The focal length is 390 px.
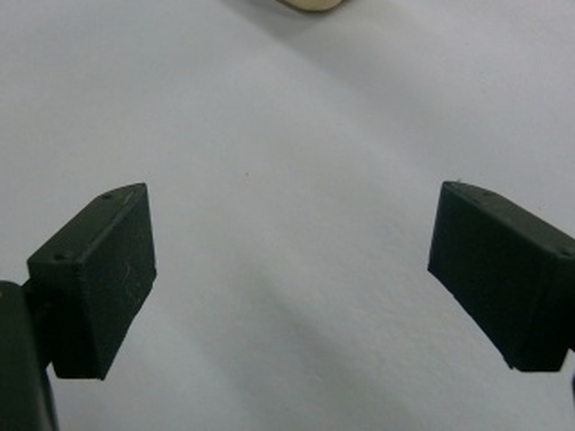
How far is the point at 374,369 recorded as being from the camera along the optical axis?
0.147 metres

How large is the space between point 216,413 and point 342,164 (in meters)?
0.125

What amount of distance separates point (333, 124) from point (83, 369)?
0.171m

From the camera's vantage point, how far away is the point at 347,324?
0.154m

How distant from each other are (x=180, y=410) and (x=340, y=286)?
0.076 metres

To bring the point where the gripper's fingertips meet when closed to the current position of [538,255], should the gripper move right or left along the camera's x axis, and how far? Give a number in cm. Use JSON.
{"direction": "right", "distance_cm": 4.5}

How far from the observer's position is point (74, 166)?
17.8 centimetres

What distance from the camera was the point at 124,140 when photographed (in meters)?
0.189

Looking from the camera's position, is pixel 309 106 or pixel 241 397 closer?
pixel 241 397

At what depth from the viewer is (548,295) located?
75 mm

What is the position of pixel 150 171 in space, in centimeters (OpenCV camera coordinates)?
(-6.5, -2.1, 18.1)

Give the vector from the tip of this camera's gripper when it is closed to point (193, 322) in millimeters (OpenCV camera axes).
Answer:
(-39, 33, 35)

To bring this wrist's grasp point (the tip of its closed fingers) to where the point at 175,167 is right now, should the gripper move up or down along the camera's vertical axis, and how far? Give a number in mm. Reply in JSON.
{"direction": "up", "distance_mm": 31}

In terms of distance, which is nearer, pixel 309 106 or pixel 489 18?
pixel 309 106

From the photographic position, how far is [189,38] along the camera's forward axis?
235 millimetres

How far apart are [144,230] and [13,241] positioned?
97 millimetres

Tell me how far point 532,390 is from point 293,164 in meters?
0.134

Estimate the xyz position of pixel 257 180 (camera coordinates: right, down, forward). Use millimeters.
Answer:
(-14, -17, 186)

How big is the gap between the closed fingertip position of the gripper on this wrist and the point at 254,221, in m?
0.064

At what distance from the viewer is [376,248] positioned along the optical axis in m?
0.174

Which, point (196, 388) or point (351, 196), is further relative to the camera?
point (351, 196)

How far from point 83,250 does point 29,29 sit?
22.5cm

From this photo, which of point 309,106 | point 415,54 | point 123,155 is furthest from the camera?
point 415,54

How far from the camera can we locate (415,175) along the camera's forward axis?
0.652 ft

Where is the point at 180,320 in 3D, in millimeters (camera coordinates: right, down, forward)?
(-41, 40, 147)

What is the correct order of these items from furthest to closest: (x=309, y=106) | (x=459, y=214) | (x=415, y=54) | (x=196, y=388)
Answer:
(x=415, y=54) → (x=309, y=106) → (x=196, y=388) → (x=459, y=214)

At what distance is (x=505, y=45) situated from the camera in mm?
270
